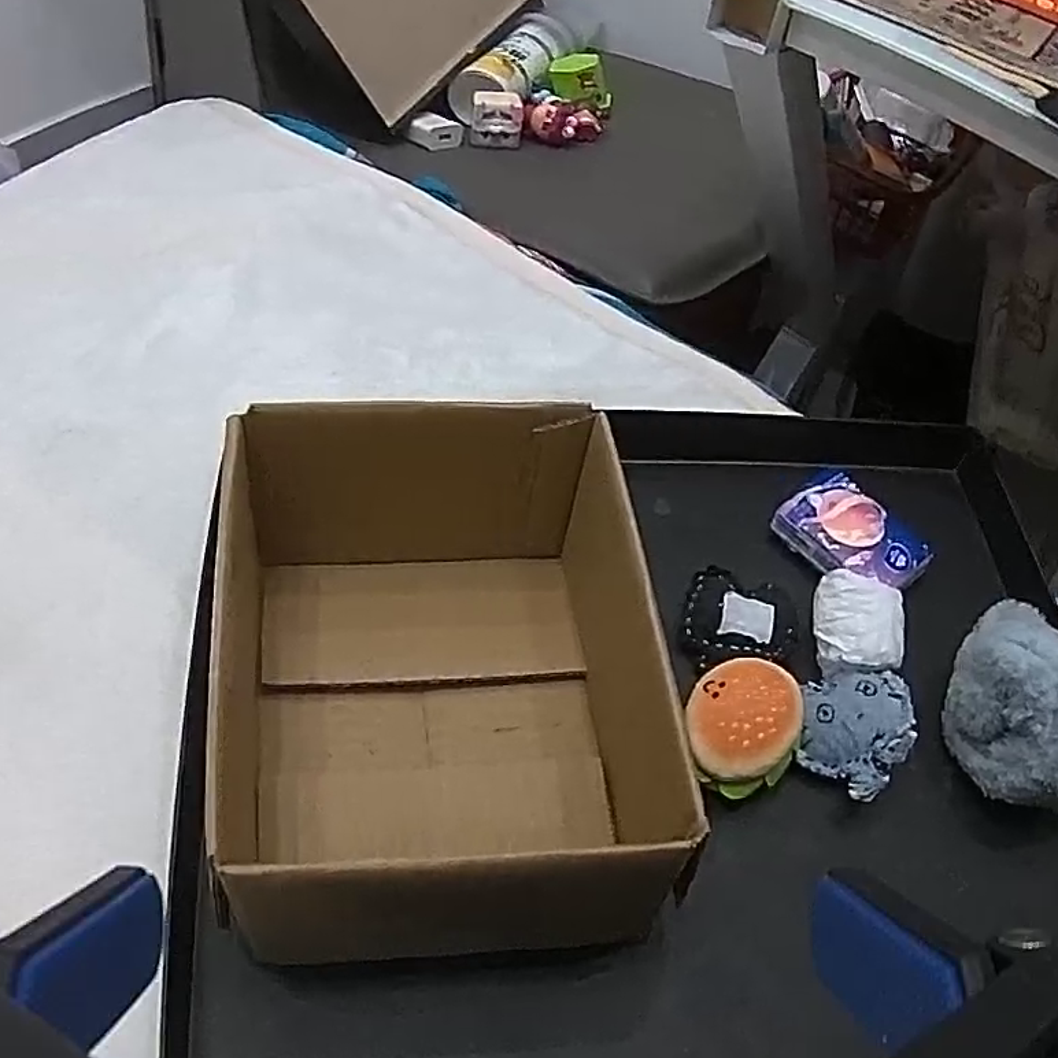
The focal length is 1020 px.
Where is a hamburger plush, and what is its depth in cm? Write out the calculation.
Location: (743, 711)
Edges: (744, 657), (744, 796)
Apparent size = 796 - 657 = 139 px
Actual size ≈ 5.8 cm
Depth = focal length × actual size / apparent size = 1020 × 5.8 / 139 = 42.6 cm
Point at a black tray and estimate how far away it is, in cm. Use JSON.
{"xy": [705, 1034], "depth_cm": 35.0}
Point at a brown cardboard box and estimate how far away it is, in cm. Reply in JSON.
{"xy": [446, 736], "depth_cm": 40.9}
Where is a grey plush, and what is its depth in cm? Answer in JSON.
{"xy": [1032, 705], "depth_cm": 37.1}
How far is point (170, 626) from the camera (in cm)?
44.5
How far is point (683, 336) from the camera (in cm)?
68.1
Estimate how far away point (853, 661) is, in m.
0.427
